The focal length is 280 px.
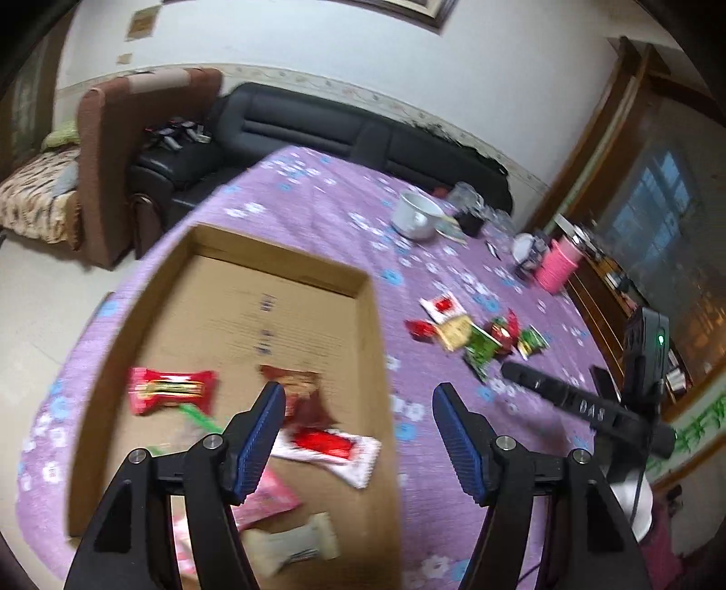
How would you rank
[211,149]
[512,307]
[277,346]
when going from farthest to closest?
[211,149], [512,307], [277,346]

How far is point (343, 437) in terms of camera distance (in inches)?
7.22

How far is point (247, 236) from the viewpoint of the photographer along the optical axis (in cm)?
26.1

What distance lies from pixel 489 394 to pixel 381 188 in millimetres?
509

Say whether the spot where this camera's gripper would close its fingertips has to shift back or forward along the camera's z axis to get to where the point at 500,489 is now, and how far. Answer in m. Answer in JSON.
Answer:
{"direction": "back", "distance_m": 0.075}

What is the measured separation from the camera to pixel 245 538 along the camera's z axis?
11.8 centimetres

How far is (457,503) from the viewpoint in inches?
7.61

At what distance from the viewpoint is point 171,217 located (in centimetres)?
95.7

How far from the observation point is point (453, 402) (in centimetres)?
9.7

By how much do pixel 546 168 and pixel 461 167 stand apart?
78.6 centimetres

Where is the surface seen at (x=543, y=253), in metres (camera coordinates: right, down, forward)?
(0.440, -0.140, 0.548)

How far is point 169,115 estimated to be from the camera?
86.0 cm

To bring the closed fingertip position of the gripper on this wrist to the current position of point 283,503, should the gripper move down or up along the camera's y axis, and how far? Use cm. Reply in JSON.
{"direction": "down", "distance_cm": 8.5}

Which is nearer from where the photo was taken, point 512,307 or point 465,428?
point 465,428

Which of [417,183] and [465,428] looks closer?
[465,428]

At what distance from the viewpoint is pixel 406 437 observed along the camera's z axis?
0.23m

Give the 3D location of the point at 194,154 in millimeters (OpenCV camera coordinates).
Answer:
(-764, -738, 978)

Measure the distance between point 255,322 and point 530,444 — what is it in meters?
0.34

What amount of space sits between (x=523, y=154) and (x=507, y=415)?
1929mm

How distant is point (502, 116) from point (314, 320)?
6.227ft

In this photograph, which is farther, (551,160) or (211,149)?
(551,160)

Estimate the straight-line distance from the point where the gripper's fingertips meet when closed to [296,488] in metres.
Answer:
0.10

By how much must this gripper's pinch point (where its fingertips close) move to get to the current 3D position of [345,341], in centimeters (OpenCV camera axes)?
(-1.2, -0.6, 14.4)

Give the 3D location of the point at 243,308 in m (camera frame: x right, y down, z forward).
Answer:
(-0.108, -0.004, 0.247)

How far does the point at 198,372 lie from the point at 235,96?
64.28 inches

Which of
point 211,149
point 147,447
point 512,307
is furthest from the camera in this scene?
point 211,149

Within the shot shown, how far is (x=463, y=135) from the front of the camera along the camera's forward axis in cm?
142.0
